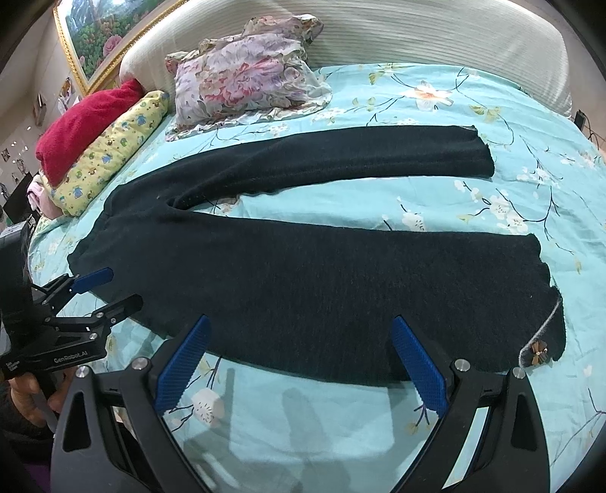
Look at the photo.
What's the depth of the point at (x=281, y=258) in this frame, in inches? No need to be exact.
7
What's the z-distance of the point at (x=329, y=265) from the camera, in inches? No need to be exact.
7
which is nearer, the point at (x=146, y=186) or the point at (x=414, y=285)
point at (x=414, y=285)
